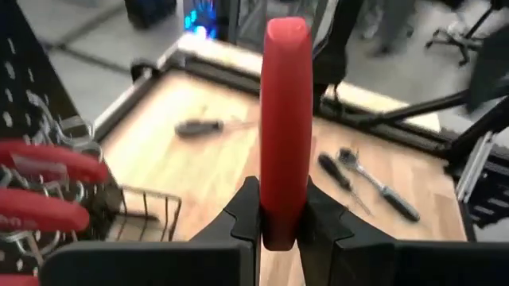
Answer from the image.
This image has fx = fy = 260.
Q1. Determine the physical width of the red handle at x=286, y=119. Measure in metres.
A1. Around 0.014 metres across.

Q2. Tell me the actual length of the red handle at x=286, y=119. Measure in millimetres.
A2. Around 71 millimetres, longest side.

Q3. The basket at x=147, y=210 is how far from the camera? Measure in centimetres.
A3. Estimated at 42.8 centimetres.

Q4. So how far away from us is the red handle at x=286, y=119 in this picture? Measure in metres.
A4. It's roughly 0.066 metres from the lens.

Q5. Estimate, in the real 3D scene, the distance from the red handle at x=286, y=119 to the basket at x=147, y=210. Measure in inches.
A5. Roughly 16.7 inches.

